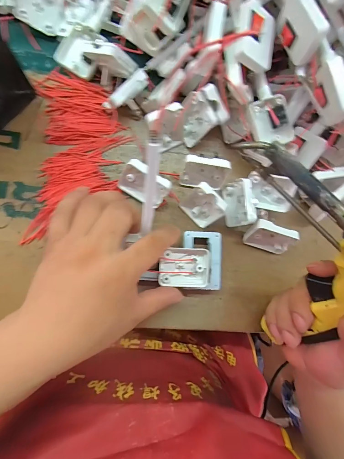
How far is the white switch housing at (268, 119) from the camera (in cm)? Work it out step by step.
Endpoints: (271, 95), (271, 143)
Actual size ≈ 4.9 cm
Size in pixels = 143 - 95 = 48 px
Focal length ≈ 260 px
Depth = focal length * actual size / size in pixels = 260 * 4.9 / 48 = 26.5 cm
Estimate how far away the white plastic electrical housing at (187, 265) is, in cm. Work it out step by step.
Endpoints: (158, 268), (209, 268)
Actual size ≈ 5.1 cm
Size in pixels = 209 - 158 = 51 px
Depth = focal length * actual size / size in pixels = 260 * 5.1 / 51 = 26.0 cm
